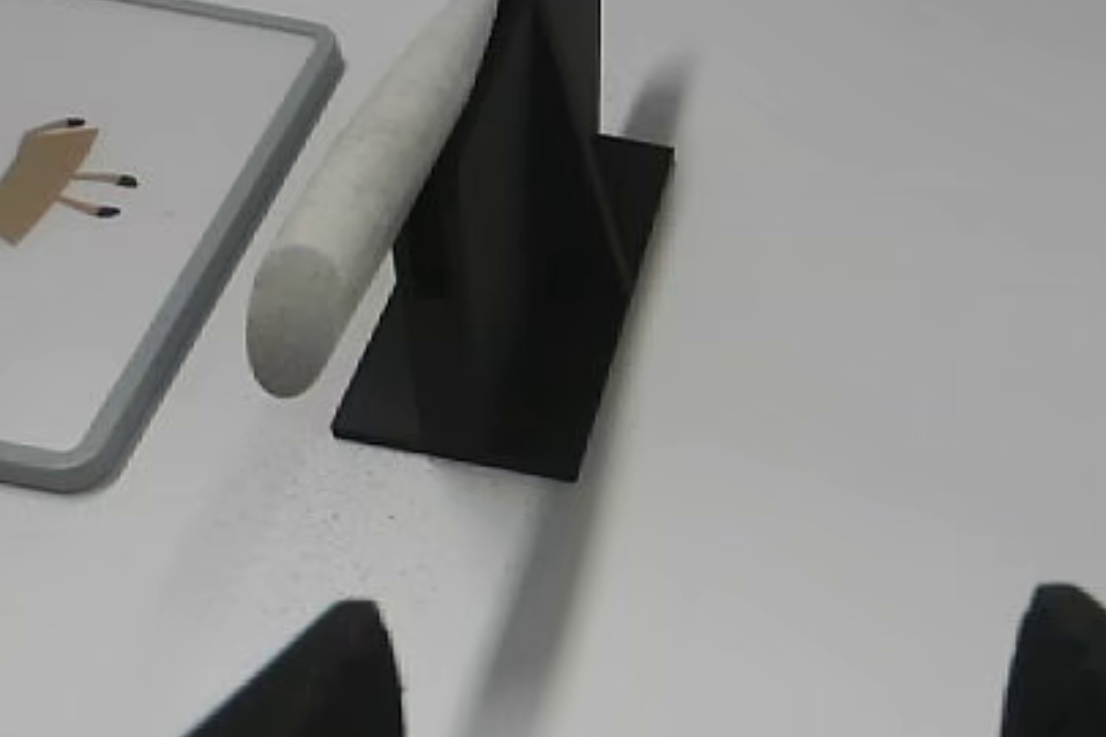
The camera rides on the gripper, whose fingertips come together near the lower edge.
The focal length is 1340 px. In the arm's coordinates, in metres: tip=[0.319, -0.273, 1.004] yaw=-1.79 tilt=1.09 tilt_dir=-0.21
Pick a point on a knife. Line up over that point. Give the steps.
Knife: pixel (367, 176)
Spot straight below the gripper: below the image
Error right in the image ≈ -0.069 m
Error up in the image ≈ 0.158 m
Image right, in the arm's axes = (cos(yaw), sin(yaw)) = (cos(-1.79), sin(-1.79)) = (-0.217, -0.976)
Image up, in the arm's axes = (-sin(yaw), cos(yaw)) = (0.976, -0.217)
Move = error right * image right + error up * image up = -0.069 * (-0.217, -0.976) + 0.158 * (0.976, -0.217) = (0.169, 0.033) m
Goal = tip + move = (0.319, -0.273) + (0.169, 0.033) = (0.488, -0.240) m
Length of the move = sqrt(0.169^2 + 0.033^2) = 0.172 m
Lined up before moving (within 0.02 m)? 0.172 >= 0.02, so no
